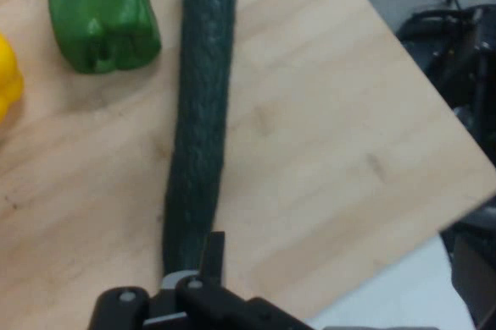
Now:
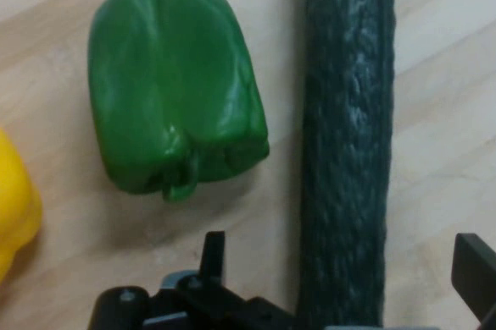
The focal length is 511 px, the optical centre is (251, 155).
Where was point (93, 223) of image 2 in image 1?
[56, 96]
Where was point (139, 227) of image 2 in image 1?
[85, 98]
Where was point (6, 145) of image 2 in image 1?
[2, 36]
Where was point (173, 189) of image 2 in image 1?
[100, 63]
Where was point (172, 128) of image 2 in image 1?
[94, 18]
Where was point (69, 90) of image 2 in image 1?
[41, 17]
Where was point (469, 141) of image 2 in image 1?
[290, 44]
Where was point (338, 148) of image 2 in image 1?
[198, 39]
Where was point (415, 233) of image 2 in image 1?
[254, 98]
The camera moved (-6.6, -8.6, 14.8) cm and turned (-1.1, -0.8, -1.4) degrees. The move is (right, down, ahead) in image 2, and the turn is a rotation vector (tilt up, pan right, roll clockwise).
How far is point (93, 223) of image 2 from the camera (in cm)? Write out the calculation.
Same point in image 1: (56, 96)
Lens distortion: small
Without the rotation = (56, 96) rotated by (1.1, 0.8, 1.4) degrees = (65, 82)
Disparity in y = 82 - 223 = -141 px
Pixels from centre = 82 - 155 = -73 px
Depth = (focal length * move down - pixels from centre * move ahead) / disparity = (511 * (-8.6) - (-73) * 14.8) / (-141) = (-4394.6 - (-1080.4)) / (-141) = -3314.2 / (-141) = 23.5 cm
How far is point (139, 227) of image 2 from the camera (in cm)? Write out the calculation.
Same point in image 1: (85, 98)
Lens distortion: small
Without the rotation = (85, 98) rotated by (1.1, 0.8, 1.4) degrees = (94, 84)
Disparity in y = 84 - 227 = -143 px
Pixels from centre = 84 - 155 = -71 px
Depth = (focal length * move down - pixels from centre * move ahead) / disparity = (511 * (-8.6) - (-71) * 14.8) / (-143) = (-4394.6 - (-1050.8)) / (-143) = -3343.8 / (-143) = 23.4 cm
